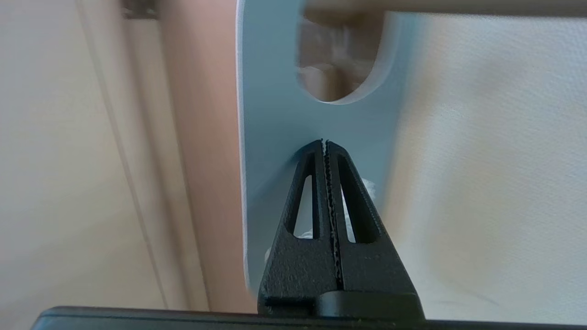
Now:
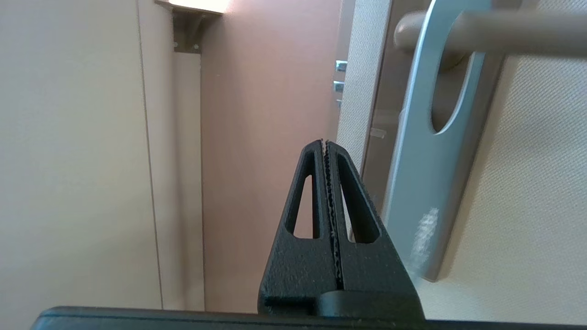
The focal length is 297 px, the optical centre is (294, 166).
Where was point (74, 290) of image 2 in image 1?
[64, 267]
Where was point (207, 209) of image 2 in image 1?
[189, 179]
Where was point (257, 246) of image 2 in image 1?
[237, 212]
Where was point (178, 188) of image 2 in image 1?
[154, 162]
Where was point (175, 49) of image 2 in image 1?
[127, 16]
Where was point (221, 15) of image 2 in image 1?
out of view
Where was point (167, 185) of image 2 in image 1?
[142, 160]
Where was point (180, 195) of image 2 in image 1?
[159, 169]
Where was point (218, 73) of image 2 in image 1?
[176, 38]
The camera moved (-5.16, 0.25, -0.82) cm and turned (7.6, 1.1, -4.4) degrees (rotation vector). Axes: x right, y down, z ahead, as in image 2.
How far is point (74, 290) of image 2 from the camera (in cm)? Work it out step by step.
In image 1: (64, 267)
Lens distortion: small
With the camera's turn undone = (64, 267) rotated by (-7.6, -1.1, 4.4) degrees = (33, 295)
Shift in x = 33 - 74 = -41 px
Pixels from centre = 33 - 294 = -261 px
Depth = (focal length * move right - pixels from centre * move ahead) / shift = (297 * (-5.16) - (-261) * (-0.82)) / (-41) = (-1532.52 - 214.02) / (-41) = -1746.54 / (-41) = 42.6 cm
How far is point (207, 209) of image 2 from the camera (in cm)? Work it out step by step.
In image 1: (189, 179)
Lens distortion: small
With the camera's turn undone = (189, 179) rotated by (-7.6, -1.1, 4.4) degrees = (179, 211)
Shift in x = 179 - 207 = -28 px
Pixels from centre = 179 - 294 = -115 px
Depth = (focal length * move right - pixels from centre * move ahead) / shift = (297 * (-5.16) - (-115) * (-0.82)) / (-28) = (-1532.52 - 94.3) / (-28) = -1626.82 / (-28) = 58.1 cm
